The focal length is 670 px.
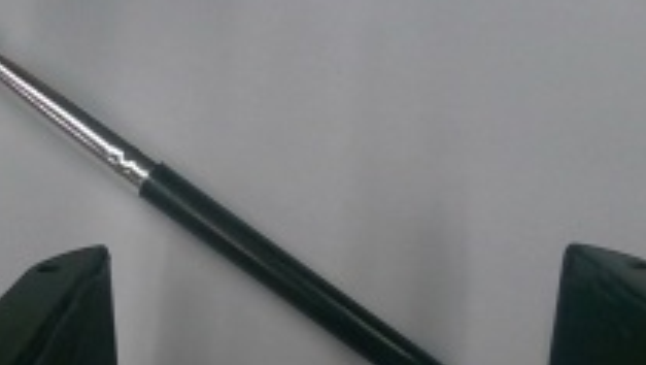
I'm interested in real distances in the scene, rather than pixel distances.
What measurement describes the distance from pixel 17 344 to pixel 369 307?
7.2cm

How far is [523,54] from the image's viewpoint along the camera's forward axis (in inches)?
5.50

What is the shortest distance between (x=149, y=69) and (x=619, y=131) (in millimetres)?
93

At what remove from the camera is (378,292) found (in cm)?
12.7

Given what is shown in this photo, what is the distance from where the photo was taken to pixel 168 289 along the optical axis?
12.4cm

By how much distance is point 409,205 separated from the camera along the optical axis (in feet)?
0.430

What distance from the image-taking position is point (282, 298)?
0.123m

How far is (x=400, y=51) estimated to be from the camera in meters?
0.138

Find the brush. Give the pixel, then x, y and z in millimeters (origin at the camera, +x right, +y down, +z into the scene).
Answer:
(270, 252), at (-10, 13, 123)

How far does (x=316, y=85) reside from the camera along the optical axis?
5.30 inches

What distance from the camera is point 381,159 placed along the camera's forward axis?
0.133m

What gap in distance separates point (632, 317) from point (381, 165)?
0.062 meters

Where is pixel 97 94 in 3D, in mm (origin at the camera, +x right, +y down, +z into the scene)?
(-44, -17, 131)

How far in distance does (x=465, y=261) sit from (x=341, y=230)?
24mm

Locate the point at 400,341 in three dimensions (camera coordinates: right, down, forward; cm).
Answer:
(1.4, 2.9, 12.3)
